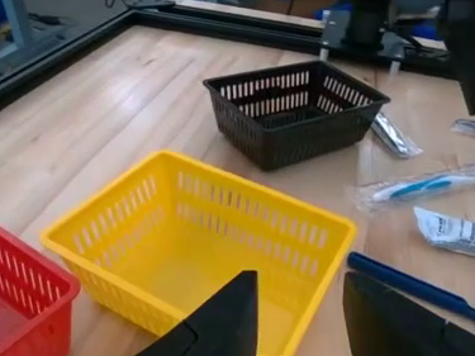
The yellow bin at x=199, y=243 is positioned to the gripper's left.
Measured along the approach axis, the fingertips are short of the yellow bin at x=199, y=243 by 186 mm.
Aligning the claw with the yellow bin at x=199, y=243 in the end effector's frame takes 60 mm to the left and 65 mm down.
